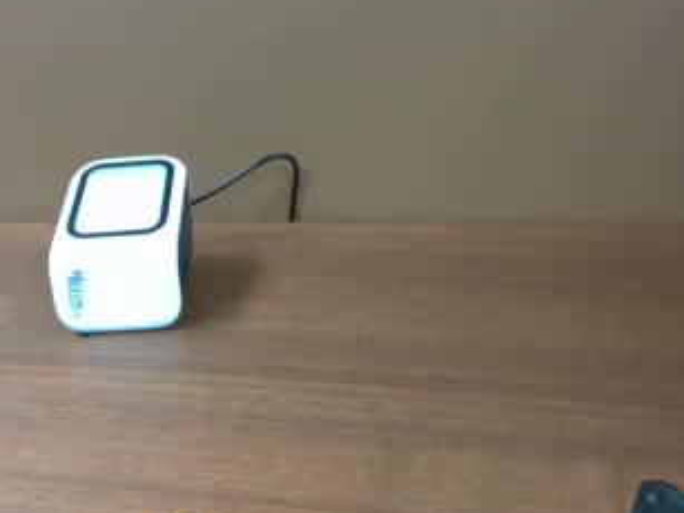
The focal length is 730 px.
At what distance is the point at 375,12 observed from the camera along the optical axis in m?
0.554

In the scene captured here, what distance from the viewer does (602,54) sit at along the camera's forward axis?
0.552 meters

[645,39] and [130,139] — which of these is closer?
[645,39]

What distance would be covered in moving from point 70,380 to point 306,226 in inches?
10.27

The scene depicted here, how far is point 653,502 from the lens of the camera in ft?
0.303

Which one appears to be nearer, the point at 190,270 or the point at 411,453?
the point at 411,453

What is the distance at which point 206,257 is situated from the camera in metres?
0.590

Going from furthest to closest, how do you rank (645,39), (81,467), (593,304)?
(645,39) → (593,304) → (81,467)

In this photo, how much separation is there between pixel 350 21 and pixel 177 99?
16.2 cm

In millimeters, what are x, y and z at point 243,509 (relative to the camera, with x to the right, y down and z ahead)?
(-47, 121, 343)

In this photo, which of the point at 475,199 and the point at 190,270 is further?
the point at 475,199

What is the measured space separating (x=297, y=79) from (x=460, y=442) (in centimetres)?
33.1

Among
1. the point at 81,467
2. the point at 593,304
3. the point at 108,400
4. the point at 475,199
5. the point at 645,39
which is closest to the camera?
the point at 81,467

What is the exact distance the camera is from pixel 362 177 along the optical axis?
62.1 centimetres

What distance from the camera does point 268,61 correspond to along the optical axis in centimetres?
58.3

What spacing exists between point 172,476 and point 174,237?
0.172 metres

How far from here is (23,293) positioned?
54.8 centimetres

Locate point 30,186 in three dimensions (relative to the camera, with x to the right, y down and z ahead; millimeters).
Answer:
(-299, -67, 667)

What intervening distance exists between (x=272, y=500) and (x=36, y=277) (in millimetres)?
325

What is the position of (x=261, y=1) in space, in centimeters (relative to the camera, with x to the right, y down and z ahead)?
(-6.3, -20.0, 56.0)

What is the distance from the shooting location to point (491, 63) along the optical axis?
0.563 m

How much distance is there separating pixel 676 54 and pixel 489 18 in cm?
13.7

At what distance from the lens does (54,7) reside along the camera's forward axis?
581mm
